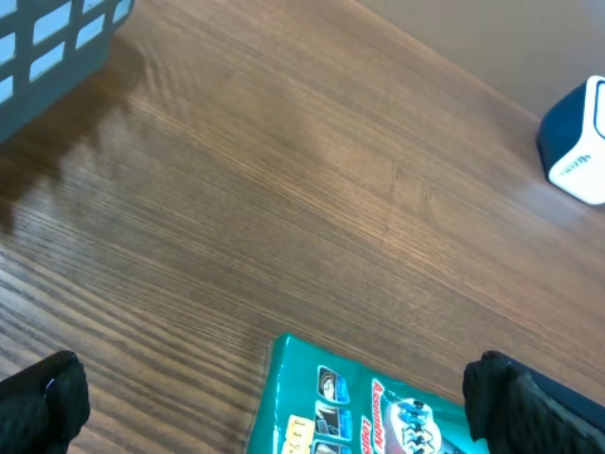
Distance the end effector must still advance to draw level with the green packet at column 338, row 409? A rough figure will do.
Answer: 7 centimeters
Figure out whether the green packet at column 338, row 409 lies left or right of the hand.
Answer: Right
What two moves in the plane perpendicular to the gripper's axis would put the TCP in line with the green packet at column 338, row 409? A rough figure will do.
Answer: Right: 3 centimeters, down: 9 centimeters
